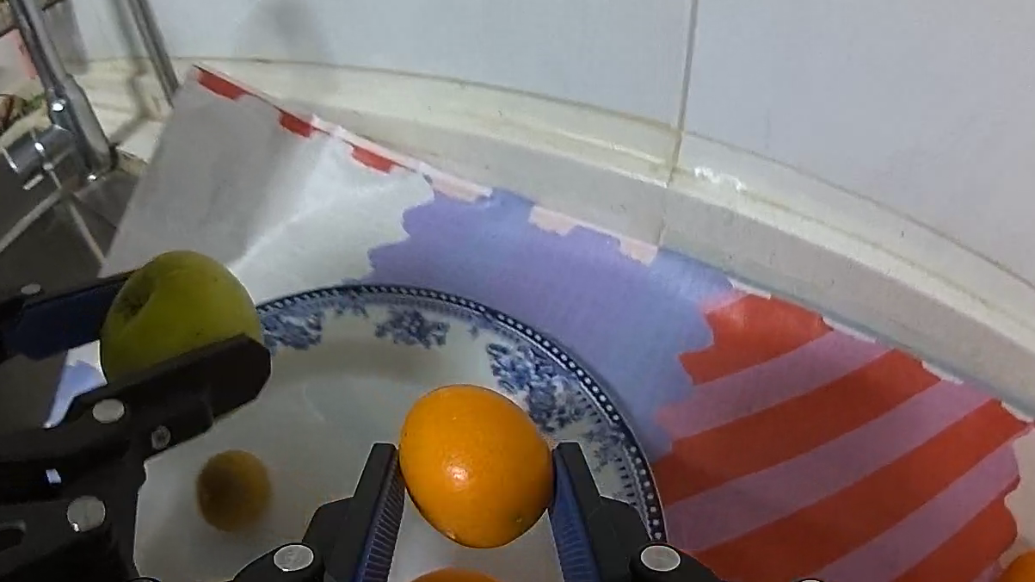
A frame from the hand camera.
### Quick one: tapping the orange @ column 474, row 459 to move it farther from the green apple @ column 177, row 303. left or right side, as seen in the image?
Left

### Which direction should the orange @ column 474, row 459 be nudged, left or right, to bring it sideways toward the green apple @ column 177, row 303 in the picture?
Left

